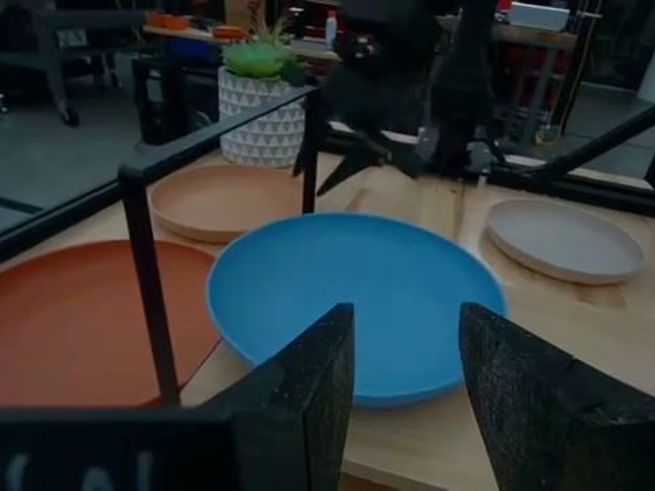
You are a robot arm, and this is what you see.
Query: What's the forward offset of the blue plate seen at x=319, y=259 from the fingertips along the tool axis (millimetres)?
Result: 214 millimetres ahead.
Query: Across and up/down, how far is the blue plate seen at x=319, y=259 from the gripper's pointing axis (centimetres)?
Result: To line the gripper up with the blue plate seen at x=319, y=259 in its own frame, it should move 5 centimetres to the left and 7 centimetres down.
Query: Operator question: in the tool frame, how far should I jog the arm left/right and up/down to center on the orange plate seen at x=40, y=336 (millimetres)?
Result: The gripper should go 231 millimetres to the left and 98 millimetres down.
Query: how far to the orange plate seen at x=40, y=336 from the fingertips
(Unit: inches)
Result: It's 12 inches.
